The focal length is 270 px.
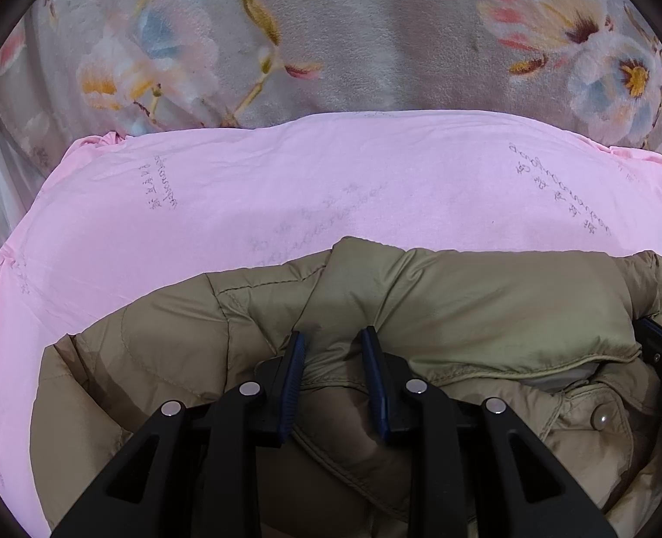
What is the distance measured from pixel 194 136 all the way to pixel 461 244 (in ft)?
0.992

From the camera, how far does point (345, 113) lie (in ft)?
0.819

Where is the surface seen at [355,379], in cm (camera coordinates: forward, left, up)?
(9.8, -1.0, -4.3)

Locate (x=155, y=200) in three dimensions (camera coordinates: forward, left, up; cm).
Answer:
(18.8, 15.0, 5.8)

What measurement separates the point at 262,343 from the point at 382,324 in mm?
54

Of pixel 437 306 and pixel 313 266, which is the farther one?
pixel 313 266

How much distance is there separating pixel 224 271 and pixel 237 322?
0.110 ft

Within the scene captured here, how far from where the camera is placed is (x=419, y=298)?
0.113m

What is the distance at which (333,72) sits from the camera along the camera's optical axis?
0.731ft

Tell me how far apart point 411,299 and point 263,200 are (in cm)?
12.7

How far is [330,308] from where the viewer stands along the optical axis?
0.117m

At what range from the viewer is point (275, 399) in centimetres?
7.3

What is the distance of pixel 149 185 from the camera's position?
19.6cm

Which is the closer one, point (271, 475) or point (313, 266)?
point (271, 475)

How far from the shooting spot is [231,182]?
0.663 ft

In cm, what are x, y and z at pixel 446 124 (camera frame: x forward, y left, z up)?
(20.3, -10.6, 13.3)

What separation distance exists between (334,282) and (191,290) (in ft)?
0.248

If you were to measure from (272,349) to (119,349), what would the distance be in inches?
3.59

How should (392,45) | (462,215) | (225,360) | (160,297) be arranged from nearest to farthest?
(225,360), (160,297), (462,215), (392,45)

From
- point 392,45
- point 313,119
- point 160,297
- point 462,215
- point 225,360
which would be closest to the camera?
point 225,360

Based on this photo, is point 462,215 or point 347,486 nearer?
point 347,486

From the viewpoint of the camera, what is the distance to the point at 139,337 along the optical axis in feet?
0.360

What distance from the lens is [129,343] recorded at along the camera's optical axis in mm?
109
